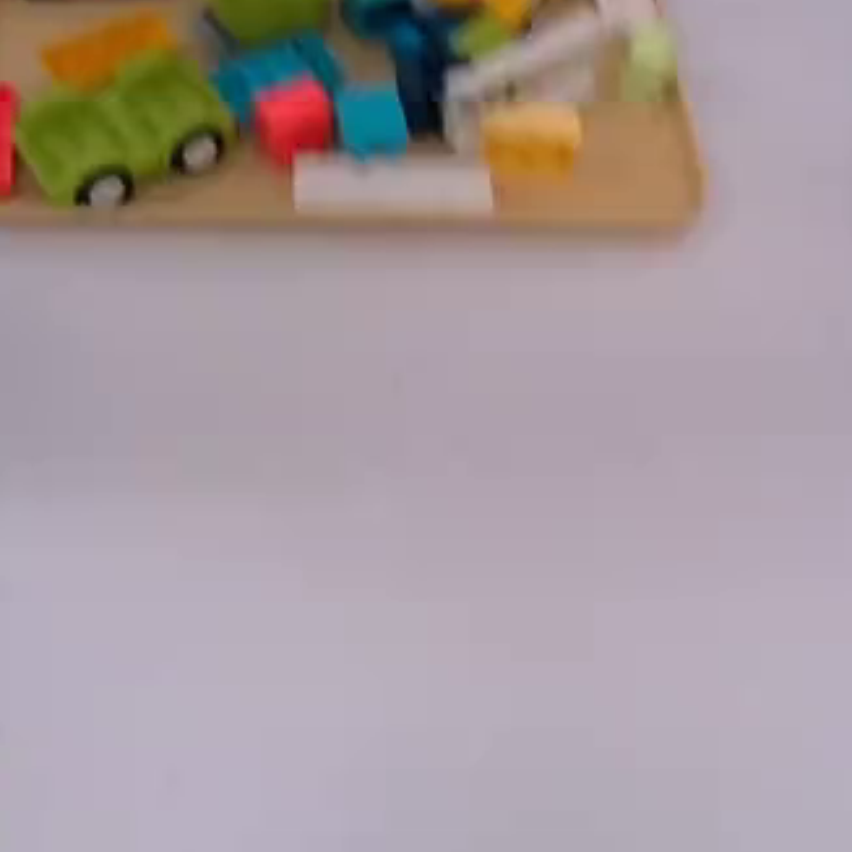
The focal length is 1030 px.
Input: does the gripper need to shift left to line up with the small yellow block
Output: no
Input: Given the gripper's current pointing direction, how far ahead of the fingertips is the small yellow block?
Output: The small yellow block lies ahead of the gripper tips, along the gripper axis, by 42.1 cm.
